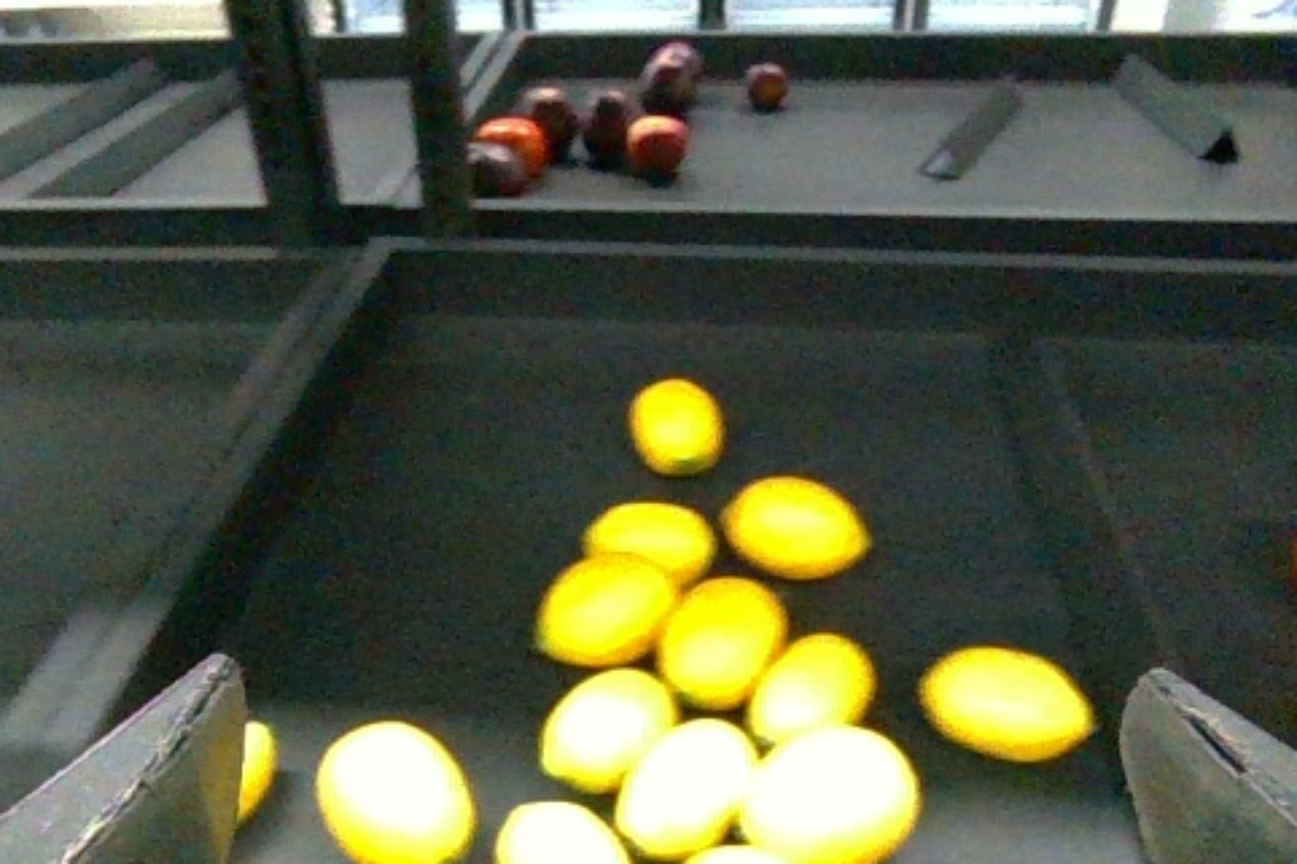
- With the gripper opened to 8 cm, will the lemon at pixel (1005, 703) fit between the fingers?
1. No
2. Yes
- 2
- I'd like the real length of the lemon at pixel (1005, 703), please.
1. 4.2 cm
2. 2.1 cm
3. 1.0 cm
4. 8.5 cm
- 4
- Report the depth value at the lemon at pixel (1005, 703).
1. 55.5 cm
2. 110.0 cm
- 1
